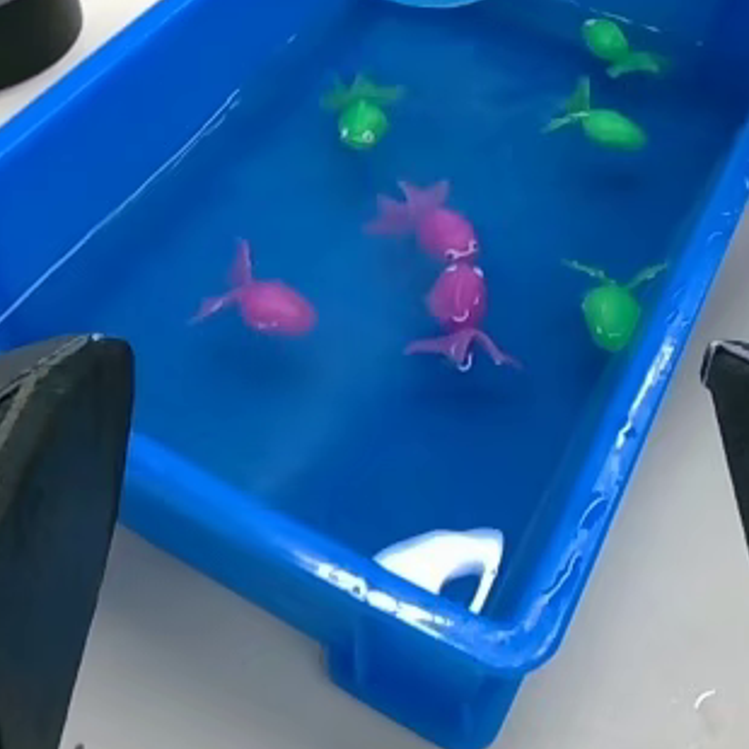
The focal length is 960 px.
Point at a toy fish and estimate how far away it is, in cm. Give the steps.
Location: (276, 310)
Edges: (229, 289), (303, 334)
Span in the image = sqrt((303 - 229)^2 + (334 - 289)^2) = 87 px
True span: about 2.8 cm
Distance from the camera = focal length * true span / span in the image = 960 * 2.8 / 87 = 30.9 cm
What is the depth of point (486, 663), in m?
0.181
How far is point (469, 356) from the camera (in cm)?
28.9
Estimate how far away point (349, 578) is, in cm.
19.2
